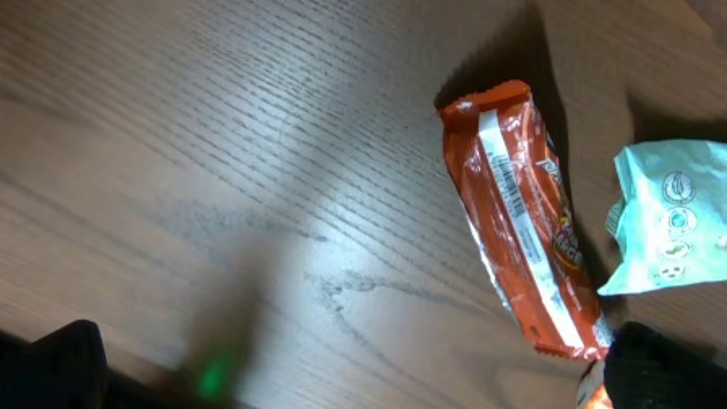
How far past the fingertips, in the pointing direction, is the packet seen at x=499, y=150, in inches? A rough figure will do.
6

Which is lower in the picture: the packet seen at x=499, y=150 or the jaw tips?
the jaw tips

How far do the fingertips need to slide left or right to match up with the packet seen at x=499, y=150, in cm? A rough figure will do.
7 right

